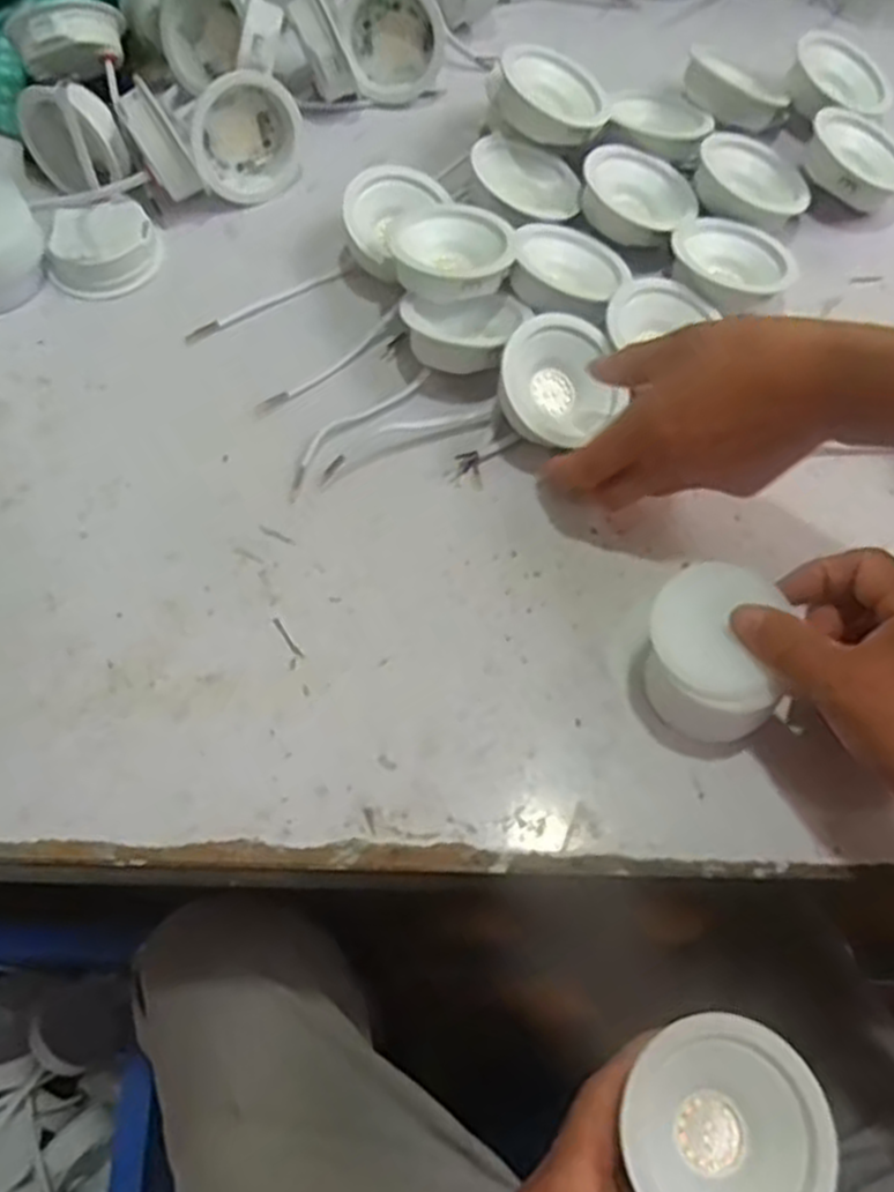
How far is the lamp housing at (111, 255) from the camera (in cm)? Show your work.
Edges: (45, 249), (163, 249)
True span ~ 7.1 cm
Apparent span = 163 - 45 = 118 px
Focal length ~ 930 px
Distance from the camera = focal length * true span / apparent span = 930 * 7.1 / 118 = 56.0 cm
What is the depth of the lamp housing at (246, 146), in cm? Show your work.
Edges: (246, 68), (246, 207)
True span ~ 8.6 cm
Apparent span = 207 - 68 = 139 px
Distance from the camera = focal length * true span / apparent span = 930 * 8.6 / 139 = 57.5 cm
